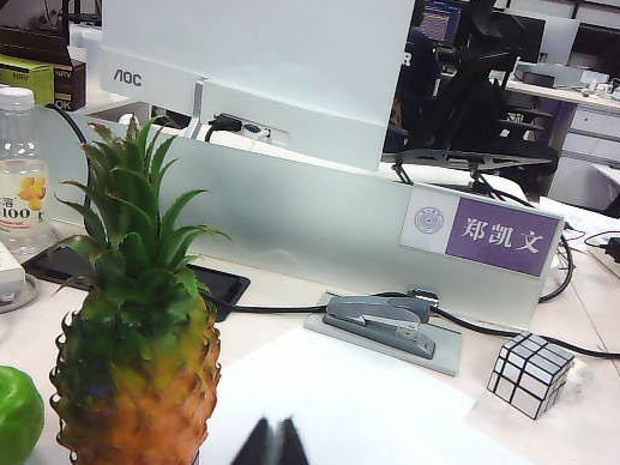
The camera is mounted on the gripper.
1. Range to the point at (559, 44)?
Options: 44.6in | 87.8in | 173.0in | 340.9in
173.0in
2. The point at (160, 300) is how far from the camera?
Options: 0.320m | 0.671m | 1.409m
0.320m
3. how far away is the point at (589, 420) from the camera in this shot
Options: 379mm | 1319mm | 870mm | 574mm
574mm
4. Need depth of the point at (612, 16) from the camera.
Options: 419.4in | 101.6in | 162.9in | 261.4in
261.4in
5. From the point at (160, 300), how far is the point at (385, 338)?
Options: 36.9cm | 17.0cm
36.9cm
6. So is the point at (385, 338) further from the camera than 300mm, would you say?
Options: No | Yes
Yes
